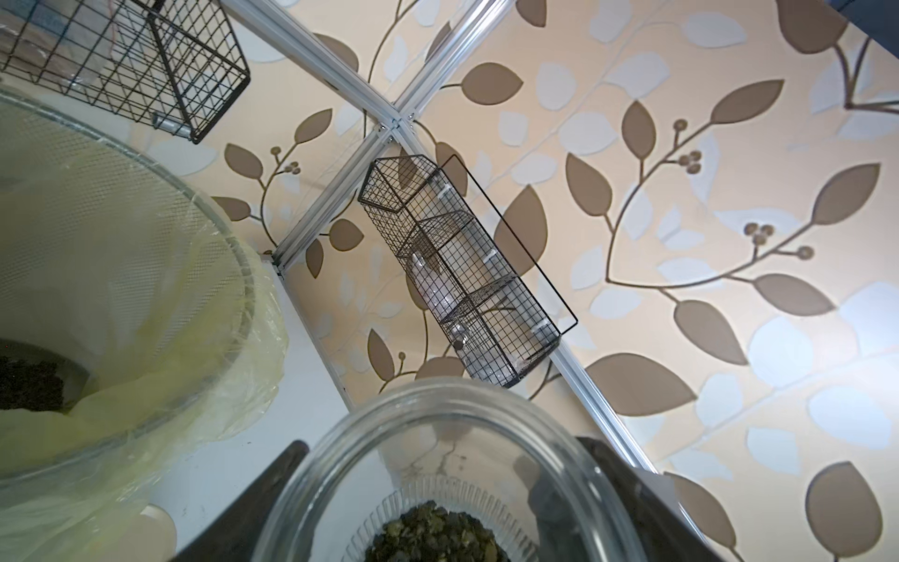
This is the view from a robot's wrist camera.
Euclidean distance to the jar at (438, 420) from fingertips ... 1.9 centimetres
